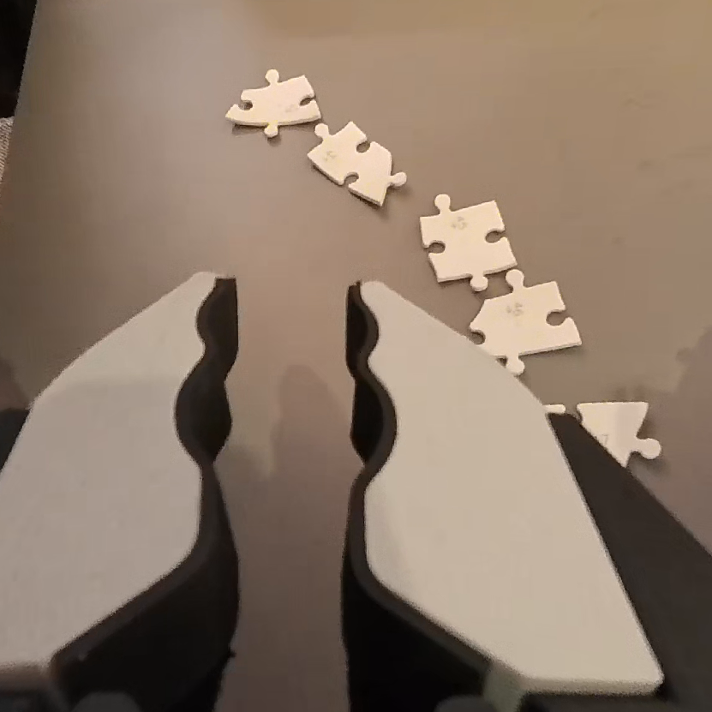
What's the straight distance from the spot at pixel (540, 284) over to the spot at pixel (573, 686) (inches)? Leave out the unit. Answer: 7
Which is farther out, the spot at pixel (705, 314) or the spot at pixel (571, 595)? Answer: spot at pixel (705, 314)
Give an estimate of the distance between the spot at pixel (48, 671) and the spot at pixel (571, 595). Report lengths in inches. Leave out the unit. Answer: 2
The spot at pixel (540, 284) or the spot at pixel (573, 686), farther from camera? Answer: spot at pixel (540, 284)
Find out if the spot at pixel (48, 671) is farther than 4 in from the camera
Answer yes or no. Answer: no
